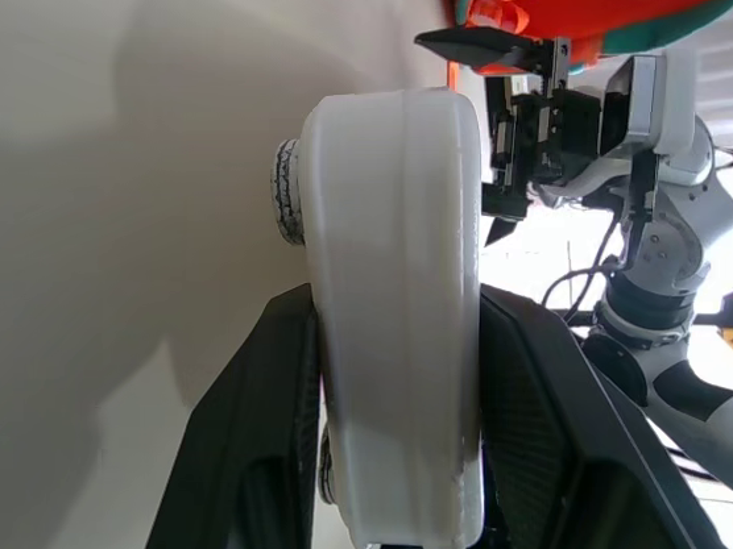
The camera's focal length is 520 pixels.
**Question:** What distance is the spot at [616, 285] from the camera at (cm)? Roughly is fine.
**Answer:** 38cm

**Question:** What distance is the spot at [721, 403] from the camera at (cm)? Roughly is fine.
**Answer:** 38cm

**Question:** What distance is the spot at [398, 212] from the camera at (cm)? Roughly is fine.
**Answer:** 7cm

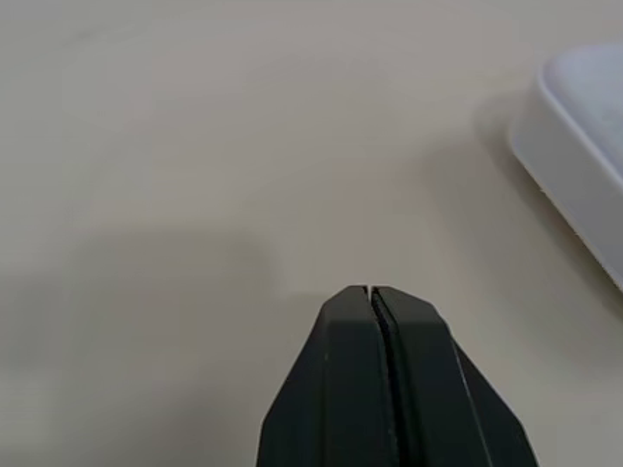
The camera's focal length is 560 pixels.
**Question:** What distance is the spot at [315, 342] from the camera at (cm)? Roughly is fine.
**Answer:** 7cm

**Question:** What distance is the spot at [497, 401] from the camera at (cm)? Roughly is fine.
**Answer:** 6cm

**Question:** What distance is the spot at [615, 110] from the camera at (cm)? Roughly is fine.
**Answer:** 13cm

